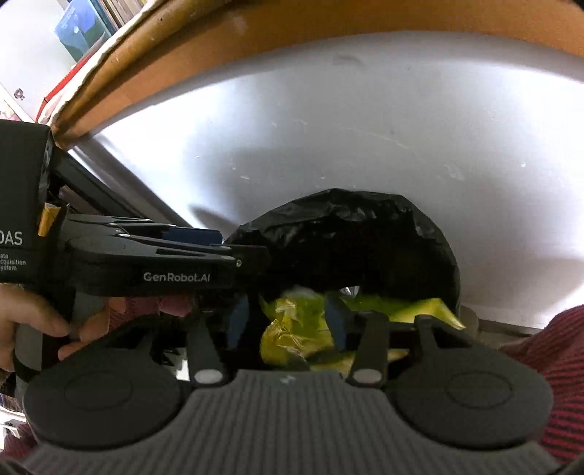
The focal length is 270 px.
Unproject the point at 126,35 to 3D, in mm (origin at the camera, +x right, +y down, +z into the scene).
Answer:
(-122, -148, 134)

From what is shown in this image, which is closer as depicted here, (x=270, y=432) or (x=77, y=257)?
(x=270, y=432)

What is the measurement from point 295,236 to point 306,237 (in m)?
0.012

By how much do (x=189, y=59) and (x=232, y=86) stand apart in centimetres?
5.2

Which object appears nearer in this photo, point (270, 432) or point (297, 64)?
point (270, 432)

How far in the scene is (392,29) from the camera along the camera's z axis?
0.324 feet

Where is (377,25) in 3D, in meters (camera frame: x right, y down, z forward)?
(0.043, -0.103, 0.100)

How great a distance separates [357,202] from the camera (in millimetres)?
281

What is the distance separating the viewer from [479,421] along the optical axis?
0.034 meters

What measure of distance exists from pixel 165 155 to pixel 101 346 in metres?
0.379

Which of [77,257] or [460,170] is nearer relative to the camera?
[77,257]

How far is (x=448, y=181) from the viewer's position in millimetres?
209

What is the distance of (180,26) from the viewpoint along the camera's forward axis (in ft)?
0.408

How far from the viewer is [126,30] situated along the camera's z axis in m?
0.128

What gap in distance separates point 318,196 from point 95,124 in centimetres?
35.6

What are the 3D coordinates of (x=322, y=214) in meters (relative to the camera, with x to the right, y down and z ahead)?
(0.037, -0.021, 0.305)

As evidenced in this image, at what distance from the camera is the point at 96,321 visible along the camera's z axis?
0.140m

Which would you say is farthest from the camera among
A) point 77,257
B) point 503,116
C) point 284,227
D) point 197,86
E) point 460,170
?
point 284,227

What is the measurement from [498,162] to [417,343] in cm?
18.0

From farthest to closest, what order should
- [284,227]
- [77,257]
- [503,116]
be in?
1. [284,227]
2. [503,116]
3. [77,257]

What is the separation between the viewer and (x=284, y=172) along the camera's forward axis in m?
0.303

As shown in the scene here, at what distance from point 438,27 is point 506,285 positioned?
0.364m

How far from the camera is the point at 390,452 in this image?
0.110 feet
